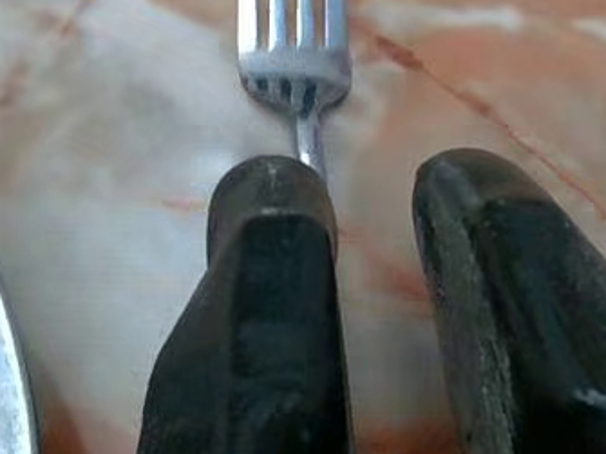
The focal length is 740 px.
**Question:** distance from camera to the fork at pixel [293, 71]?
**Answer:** The depth is 6 in.

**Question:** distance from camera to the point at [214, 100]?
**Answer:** The depth is 6 in.

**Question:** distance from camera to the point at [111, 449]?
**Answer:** The depth is 4 in.

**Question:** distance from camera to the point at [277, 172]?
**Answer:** The depth is 4 in.

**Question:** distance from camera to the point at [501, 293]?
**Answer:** The depth is 3 in.

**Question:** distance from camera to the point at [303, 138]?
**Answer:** The depth is 5 in.

